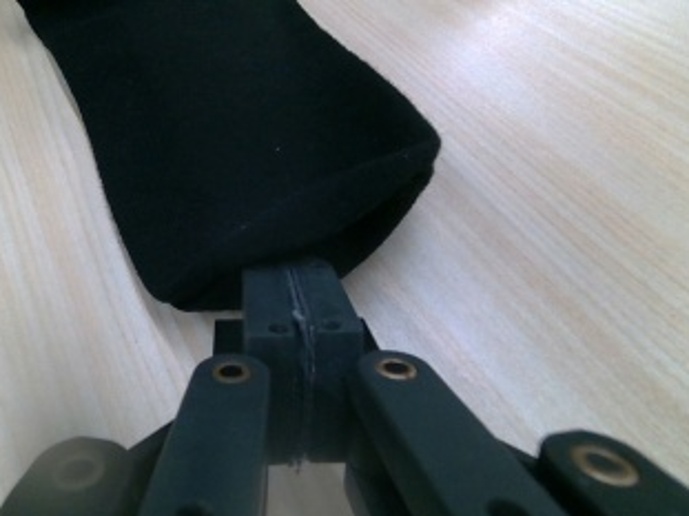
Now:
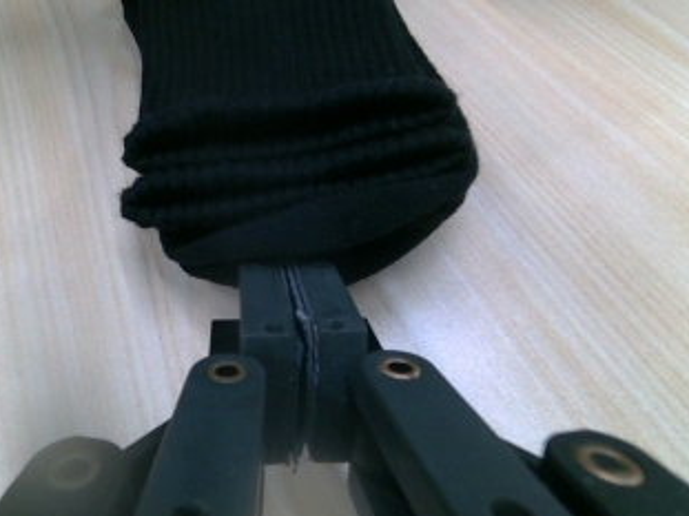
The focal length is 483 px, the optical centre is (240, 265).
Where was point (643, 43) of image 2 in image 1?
out of view
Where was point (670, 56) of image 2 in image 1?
out of view
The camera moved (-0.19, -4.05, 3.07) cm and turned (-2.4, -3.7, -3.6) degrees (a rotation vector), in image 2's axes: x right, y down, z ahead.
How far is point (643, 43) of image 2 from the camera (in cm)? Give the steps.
Match in image 1: out of view, so can't triangulate
Depth ≈ 14.4 cm
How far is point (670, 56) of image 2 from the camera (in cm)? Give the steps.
Match in image 1: out of view, so can't triangulate
Depth ≈ 14.0 cm
